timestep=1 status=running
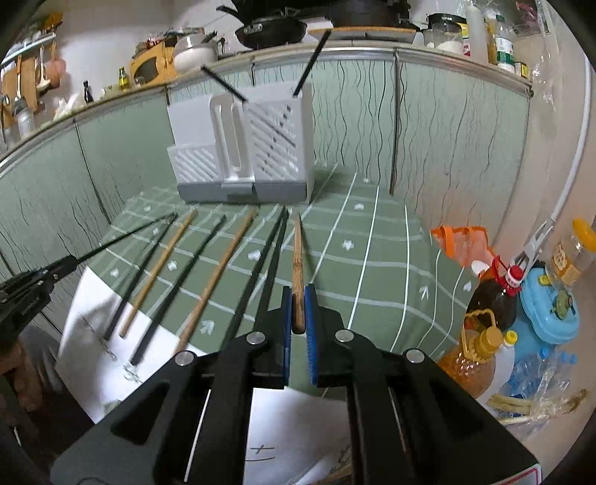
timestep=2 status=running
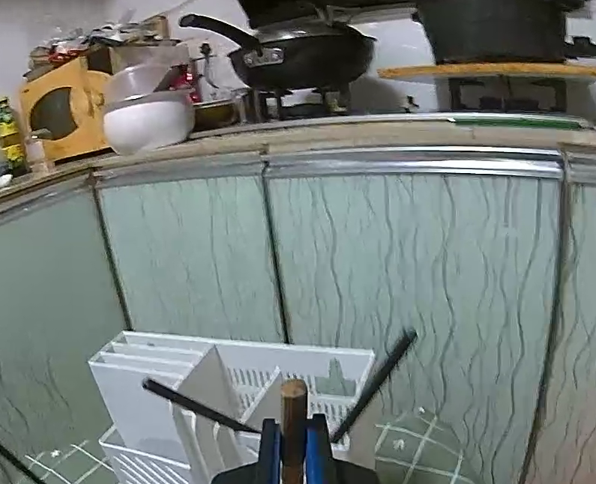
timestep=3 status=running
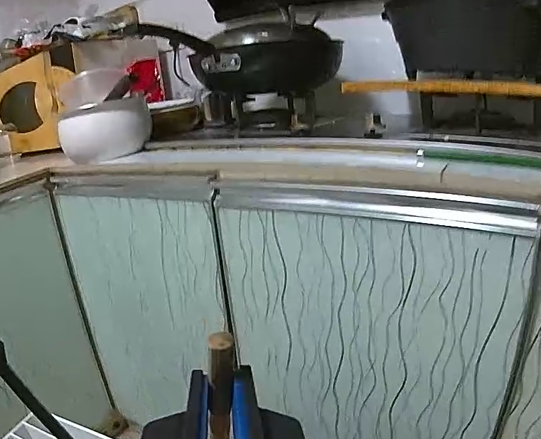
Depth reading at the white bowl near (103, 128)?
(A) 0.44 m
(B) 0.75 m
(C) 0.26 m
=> B
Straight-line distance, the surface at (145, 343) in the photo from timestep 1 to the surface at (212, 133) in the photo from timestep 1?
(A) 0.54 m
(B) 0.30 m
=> B
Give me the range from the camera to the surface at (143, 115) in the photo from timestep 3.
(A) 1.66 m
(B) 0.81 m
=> B
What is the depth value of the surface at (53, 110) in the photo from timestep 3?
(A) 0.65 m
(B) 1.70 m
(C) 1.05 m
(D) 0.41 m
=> C
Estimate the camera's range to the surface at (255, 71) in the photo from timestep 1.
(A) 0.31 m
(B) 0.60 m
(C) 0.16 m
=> B
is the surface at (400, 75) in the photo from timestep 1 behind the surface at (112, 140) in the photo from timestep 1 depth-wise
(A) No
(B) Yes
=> A
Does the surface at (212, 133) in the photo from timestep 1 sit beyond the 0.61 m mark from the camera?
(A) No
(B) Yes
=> A
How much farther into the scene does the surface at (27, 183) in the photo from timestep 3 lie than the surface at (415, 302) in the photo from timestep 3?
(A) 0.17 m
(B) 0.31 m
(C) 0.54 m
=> B
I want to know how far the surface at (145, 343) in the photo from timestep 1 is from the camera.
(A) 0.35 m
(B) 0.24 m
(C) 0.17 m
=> C
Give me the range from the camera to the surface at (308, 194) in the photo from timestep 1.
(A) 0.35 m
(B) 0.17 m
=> A
